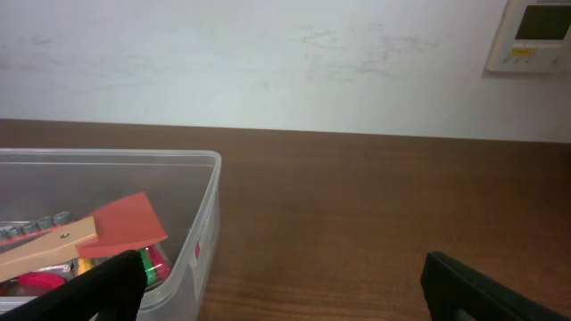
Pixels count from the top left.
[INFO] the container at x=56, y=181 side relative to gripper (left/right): Left.
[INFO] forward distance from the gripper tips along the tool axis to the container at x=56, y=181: 22 centimetres.
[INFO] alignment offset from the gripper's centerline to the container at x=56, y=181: 26 centimetres left, then 9 centimetres down.
